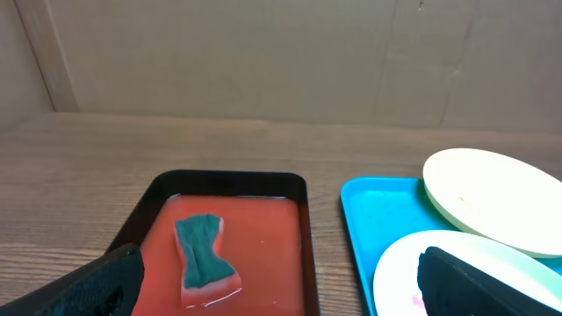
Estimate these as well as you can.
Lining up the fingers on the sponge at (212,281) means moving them 5.9 centimetres to the left and 12.7 centimetres down.
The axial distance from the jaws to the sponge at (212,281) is 10.0 centimetres.
